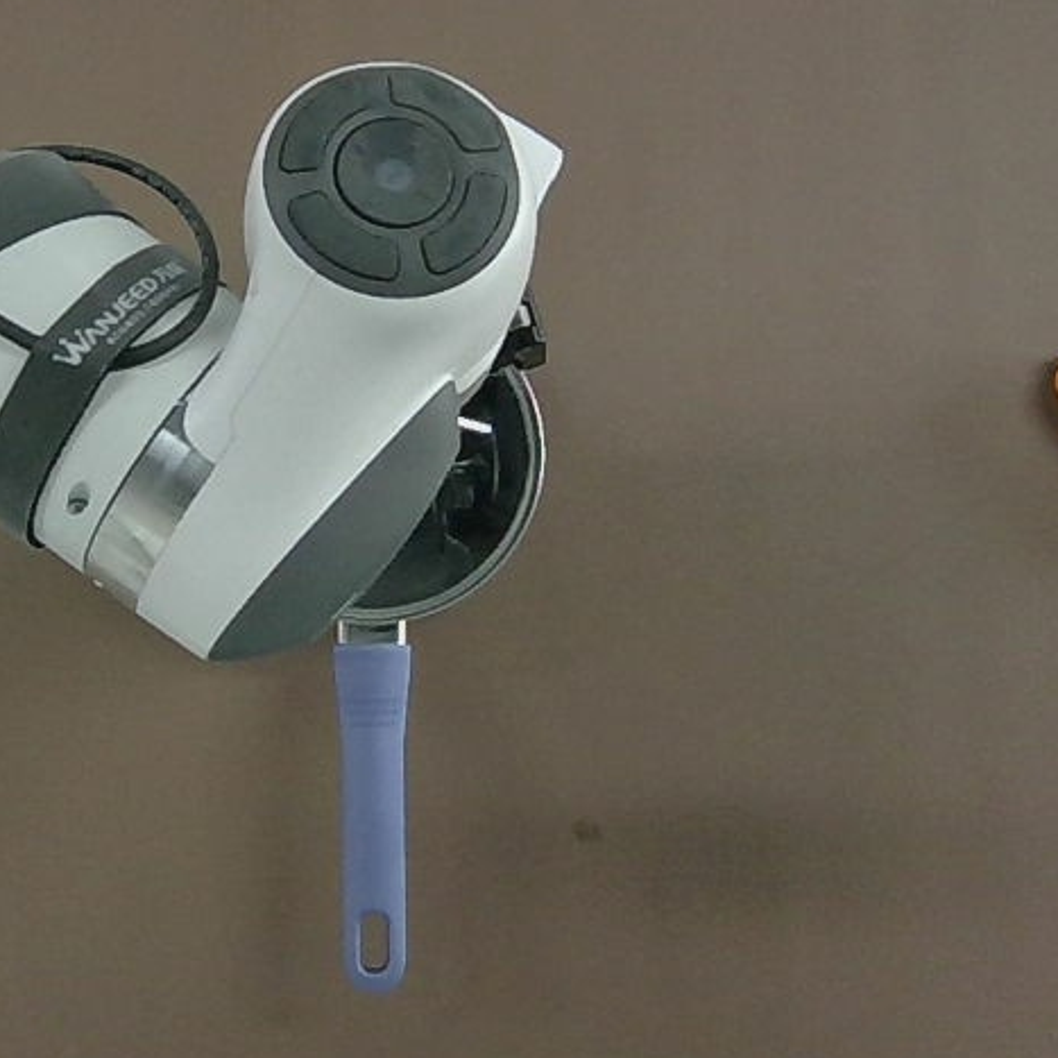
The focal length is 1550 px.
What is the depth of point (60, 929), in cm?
84.3
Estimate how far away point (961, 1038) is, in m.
0.836
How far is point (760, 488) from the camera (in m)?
0.878
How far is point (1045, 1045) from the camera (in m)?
0.839
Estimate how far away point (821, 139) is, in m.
0.901
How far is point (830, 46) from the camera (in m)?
0.918
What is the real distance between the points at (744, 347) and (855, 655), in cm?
18.2
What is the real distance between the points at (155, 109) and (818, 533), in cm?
45.0
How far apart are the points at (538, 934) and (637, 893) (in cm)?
5.9
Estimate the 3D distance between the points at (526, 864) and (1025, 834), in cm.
27.5
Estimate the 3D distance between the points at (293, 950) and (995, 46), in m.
0.657
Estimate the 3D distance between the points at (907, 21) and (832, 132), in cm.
8.6
